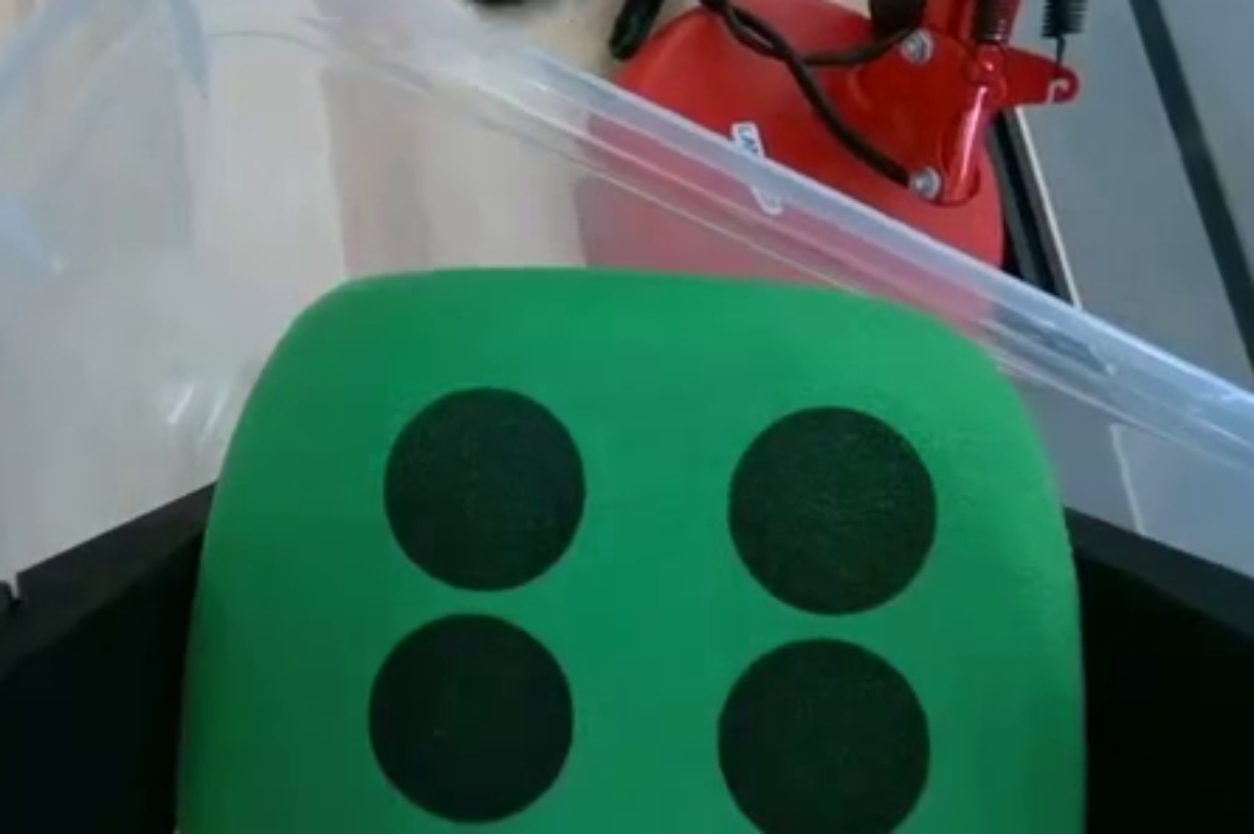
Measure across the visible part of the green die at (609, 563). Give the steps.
True size ≈ 7.0 cm
Opposite edges: (201, 563), (1069, 563)
Apparent size = 1069 − 201 = 868 px
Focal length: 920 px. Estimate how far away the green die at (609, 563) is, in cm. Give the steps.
Distance from the camera = focal length × true size ÷ apparent size = 920 × 7.0 ÷ 868 = 7.4 cm
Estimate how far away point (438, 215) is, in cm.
28.2
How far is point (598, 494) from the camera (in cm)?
7.1
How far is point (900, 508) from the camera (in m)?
0.07
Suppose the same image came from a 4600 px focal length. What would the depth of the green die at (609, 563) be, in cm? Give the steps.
Distance from the camera = focal length × true size ÷ apparent size = 4600 × 7.0 ÷ 868 = 37.1 cm
